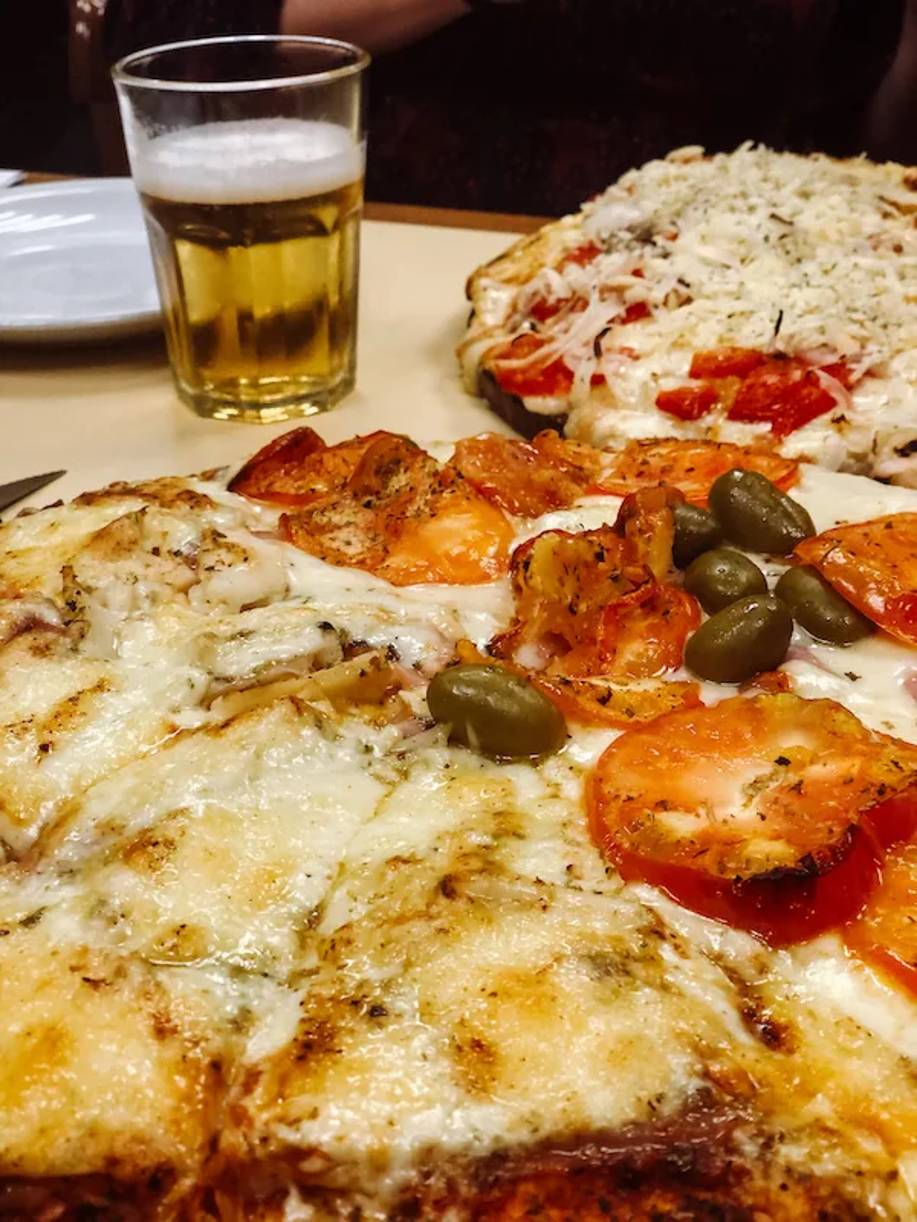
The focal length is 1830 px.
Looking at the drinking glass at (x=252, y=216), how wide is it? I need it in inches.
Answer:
2.1 inches.
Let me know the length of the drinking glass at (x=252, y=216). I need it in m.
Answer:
0.096 metres.
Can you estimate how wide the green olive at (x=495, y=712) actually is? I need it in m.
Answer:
0.015 metres.
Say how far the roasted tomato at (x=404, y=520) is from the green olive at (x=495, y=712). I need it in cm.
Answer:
7.0 centimetres.
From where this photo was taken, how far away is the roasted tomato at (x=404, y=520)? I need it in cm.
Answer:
36.6 centimetres.
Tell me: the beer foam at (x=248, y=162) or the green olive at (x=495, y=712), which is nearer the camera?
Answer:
The green olive.
